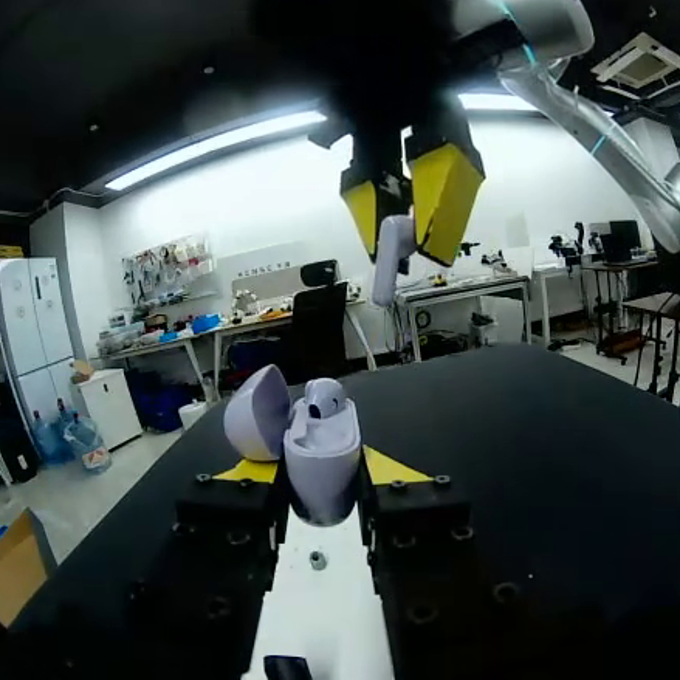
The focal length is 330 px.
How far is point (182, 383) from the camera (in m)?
2.940
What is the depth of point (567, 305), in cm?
299.6
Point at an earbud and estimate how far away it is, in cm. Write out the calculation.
Position in the image: (324, 392)
Edge pixels: (304, 398), (344, 398)
Span in pixels = 344 - 304 = 40 px
True span ≈ 1.4 cm
Depth = focal length · true span / span in pixels = 330 · 1.4 / 40 = 11.5 cm
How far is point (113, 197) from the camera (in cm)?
311.7
